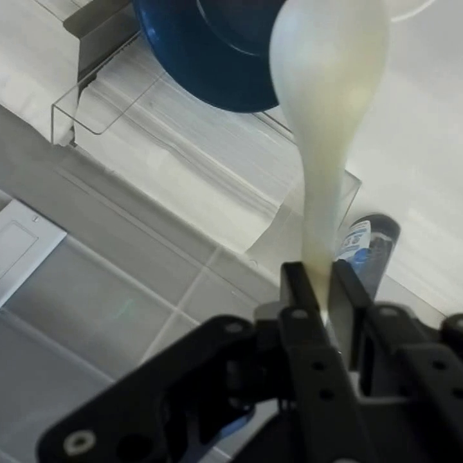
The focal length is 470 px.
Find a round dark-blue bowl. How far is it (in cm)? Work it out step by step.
Location: (222, 72)
Opposite edges: (180, 85), (218, 35)
Span in the image = sqrt((218 - 180)^2 + (85 - 35)^2) = 63 px
Physical span ≈ 6.7 cm
Distance from the camera = focal length * physical span / span in the image = 470 * 6.7 / 63 = 50.0 cm
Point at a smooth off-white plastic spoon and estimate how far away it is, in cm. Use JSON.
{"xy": [327, 40], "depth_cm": 15.8}
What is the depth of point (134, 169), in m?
0.515
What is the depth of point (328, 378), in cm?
9.4
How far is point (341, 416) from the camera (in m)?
0.082
